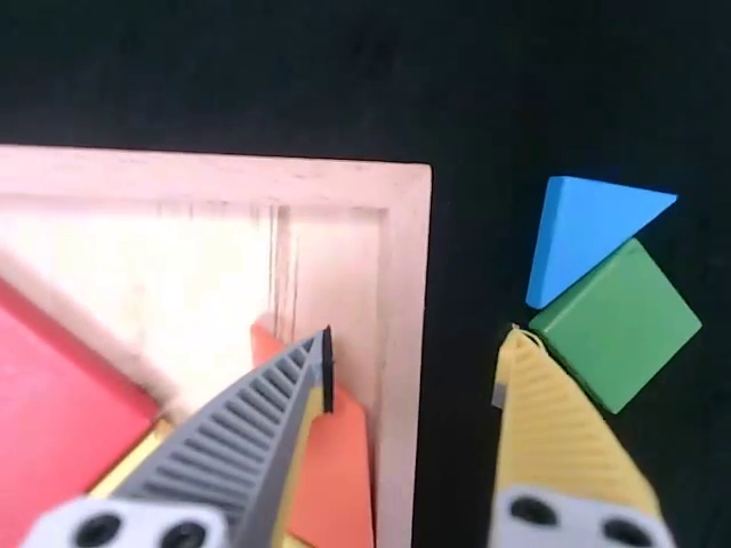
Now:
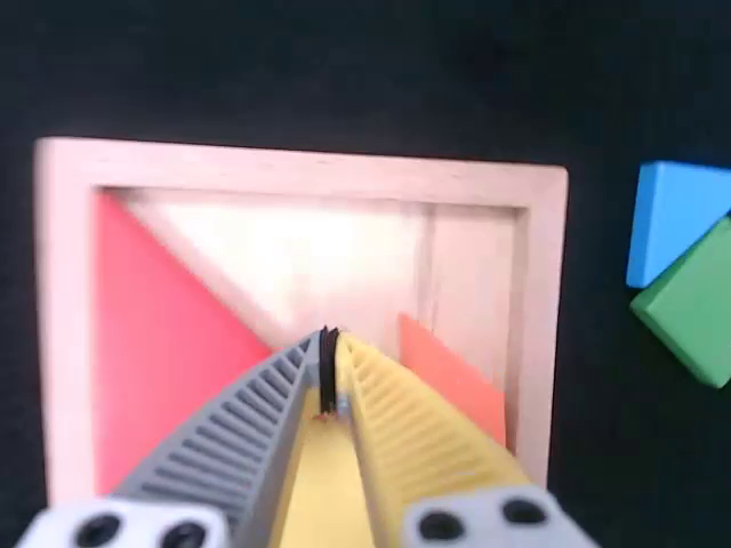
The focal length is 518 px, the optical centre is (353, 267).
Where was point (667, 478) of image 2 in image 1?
hidden
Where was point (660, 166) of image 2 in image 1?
[565, 180]
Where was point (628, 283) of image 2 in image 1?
[527, 303]
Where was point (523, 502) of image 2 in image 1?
on the gripper
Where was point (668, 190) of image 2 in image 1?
[572, 205]
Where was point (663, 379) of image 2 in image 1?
hidden
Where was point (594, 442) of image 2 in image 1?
[481, 464]
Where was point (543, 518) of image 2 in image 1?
on the gripper
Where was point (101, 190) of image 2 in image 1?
out of view
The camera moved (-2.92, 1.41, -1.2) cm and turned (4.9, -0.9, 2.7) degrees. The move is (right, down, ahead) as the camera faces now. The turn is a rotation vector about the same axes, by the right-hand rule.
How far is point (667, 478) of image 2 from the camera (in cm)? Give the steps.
Same point in image 1: hidden, so can't triangulate
Depth by eye ≈ 15.6 cm
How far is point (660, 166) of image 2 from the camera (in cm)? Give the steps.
Same point in image 1: (565, 180)
Lens distortion: small
Corrected for the turn = (565, 180) rotated by (-4.9, 0.9, -2.7) degrees = (569, 215)
Disparity in x = 569 - 660 = -91 px
Pixels from centre = 569 - 353 = 216 px
Depth = (focal length · move right - pixels from centre · move ahead) / disparity = (518 · (-2.92) - 216 · (-1.2)) / (-91) = (-1512.56 - (-259.2)) / (-91) = -1253.36 / (-91) = 13.8 cm
